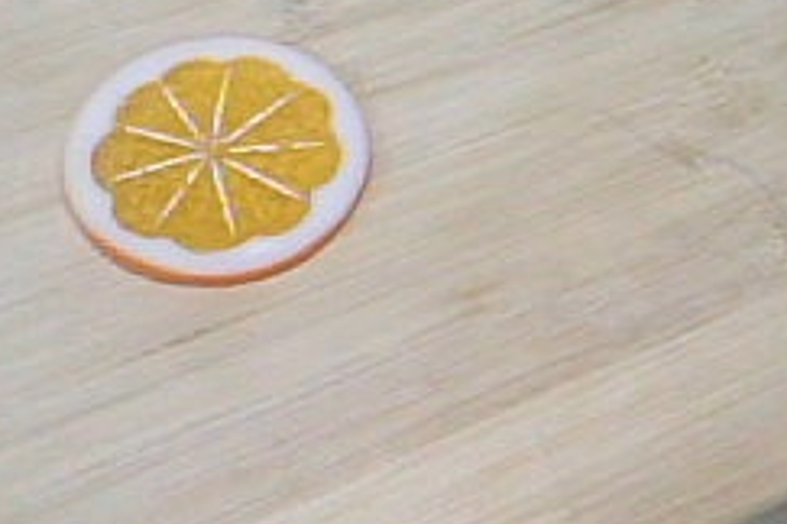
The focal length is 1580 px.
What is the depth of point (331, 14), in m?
0.331
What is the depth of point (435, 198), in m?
0.305
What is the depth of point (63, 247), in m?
0.292
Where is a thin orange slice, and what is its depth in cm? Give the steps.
Pixel: (218, 163)
Edge pixels: (66, 160), (367, 160)
Apparent span = 367 - 66 = 301 px
Actual span ~ 5.6 cm
Distance = focal length * actual span / apparent span = 1580 * 5.6 / 301 = 29.4 cm
